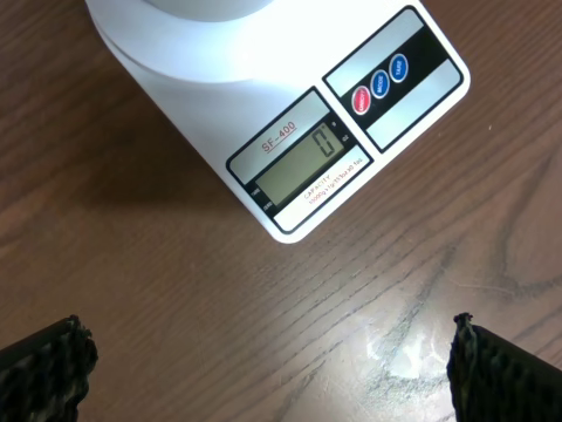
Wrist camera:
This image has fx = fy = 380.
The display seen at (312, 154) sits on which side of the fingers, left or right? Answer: Right!
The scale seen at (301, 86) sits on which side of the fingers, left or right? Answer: Right!
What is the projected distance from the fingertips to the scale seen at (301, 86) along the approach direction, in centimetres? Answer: 15.1 centimetres forward.
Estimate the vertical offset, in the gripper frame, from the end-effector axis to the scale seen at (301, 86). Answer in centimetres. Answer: Move the gripper 4.1 centimetres up.
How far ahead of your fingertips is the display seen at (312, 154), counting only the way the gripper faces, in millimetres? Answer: It's 139 millimetres.
